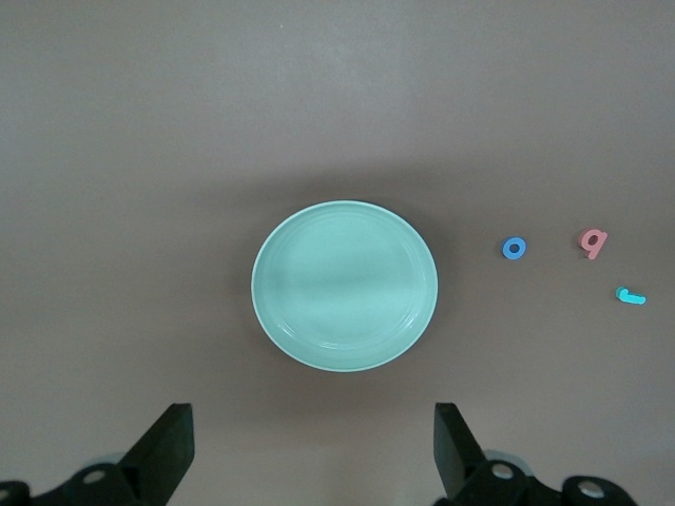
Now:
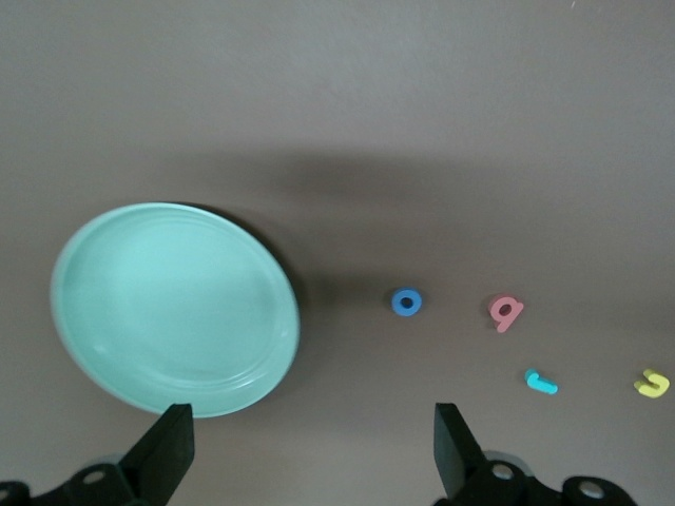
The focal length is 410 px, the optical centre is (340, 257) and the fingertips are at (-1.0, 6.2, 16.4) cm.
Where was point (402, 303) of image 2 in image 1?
[511, 249]
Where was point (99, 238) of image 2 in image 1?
[281, 238]
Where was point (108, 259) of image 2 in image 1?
[285, 254]
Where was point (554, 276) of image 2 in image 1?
[628, 206]
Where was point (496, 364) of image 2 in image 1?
[591, 286]
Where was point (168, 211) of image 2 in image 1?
[329, 208]
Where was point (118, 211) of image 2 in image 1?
[298, 213]
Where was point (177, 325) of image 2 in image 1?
[338, 298]
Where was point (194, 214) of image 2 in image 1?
[348, 207]
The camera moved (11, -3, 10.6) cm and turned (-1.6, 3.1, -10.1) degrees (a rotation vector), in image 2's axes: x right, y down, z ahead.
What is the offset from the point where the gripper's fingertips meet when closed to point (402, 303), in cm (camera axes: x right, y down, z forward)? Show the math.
Same point in image 1: (511, 249)
Lens distortion: small
Without the rotation = (511, 249) rotated by (1.6, -3.1, 10.1) degrees = (485, 265)
Shift in x = 485 − 402 = 83 px
Pixels from centre = 485 − 340 = 145 px
Depth = (focal length × move right − pixels from centre × move ahead) ÷ shift = (410 × 11 − 145 × 10.6) ÷ 83 = (4510 − 1537) ÷ 83 = 2973 ÷ 83 = 35.8 cm
Right of the camera = (x − centre x) × depth ÷ focal length = (402 − 340) × 35.8 ÷ 410 = 5.4 cm
Down from the camera = (y − centre y) × depth ÷ focal length = (303 − 257) × 35.8 ÷ 410 = 4.0 cm
From the fingertips = (right, down, depth) − fingertips = (5.4, 4.0, 35.8) − (-1.0, 6.2, 16.4) = (6.4, -2.2, 19.4) cm
Between the fingers? no
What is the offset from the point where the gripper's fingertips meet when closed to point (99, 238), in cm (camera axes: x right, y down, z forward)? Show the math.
Same point in image 1: (281, 238)
Lens distortion: small
Without the rotation = (281, 238) rotated by (1.6, -3.1, 10.1) degrees = (263, 214)
Shift in x = 263 − 99 = 164 px
Pixels from centre = 263 − 340 = -77 px
Depth = (focal length × move right − pixels from centre × move ahead) ÷ shift = (410 × 11 − (-77) × 10.6) ÷ 164 = (4510 − (-816.2)) ÷ 164 = 5326.2 ÷ 164 = 32.5 cm
Right of the camera ≈ -19.3 cm
Down from the camera ≈ -1.5 cm
From the fingertips = (right, down, depth) − fingertips = (-19.3, -1.5, 32.5) − (-1.0, 6.2, 16.4) = (-18.3, -7.7, 16.1) cm
Between the fingers? no
